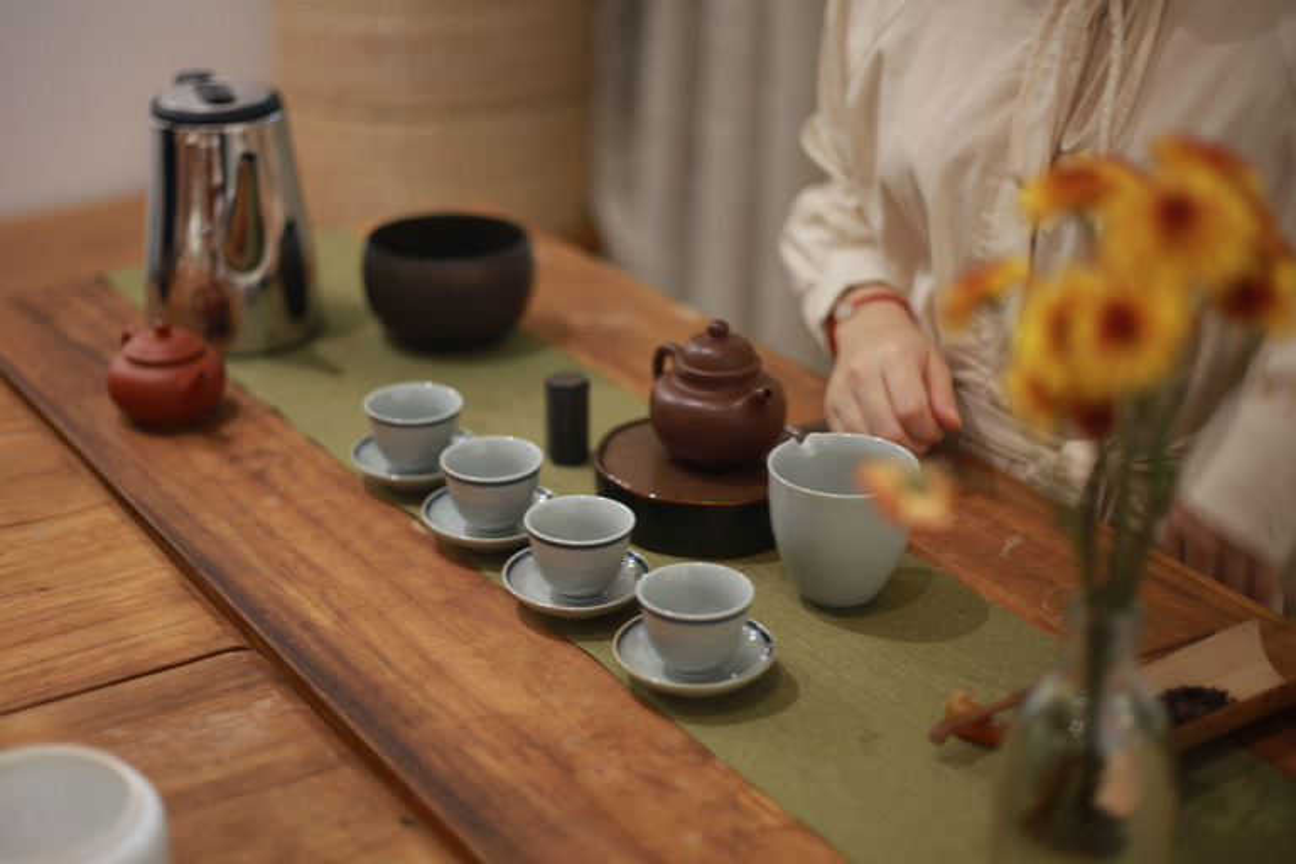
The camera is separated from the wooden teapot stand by 1.2 m.
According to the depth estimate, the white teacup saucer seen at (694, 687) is 1.0 m from the camera.
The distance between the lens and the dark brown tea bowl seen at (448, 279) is 1.5 m.
